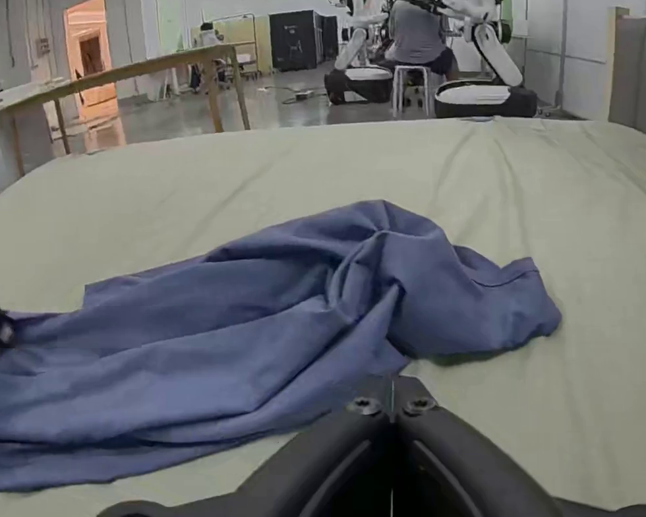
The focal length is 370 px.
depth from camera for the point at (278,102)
4.350 m
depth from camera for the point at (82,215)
0.653 m
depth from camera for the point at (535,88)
3.029 m
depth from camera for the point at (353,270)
0.291 m
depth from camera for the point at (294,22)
6.456 m
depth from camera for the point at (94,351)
0.308 m
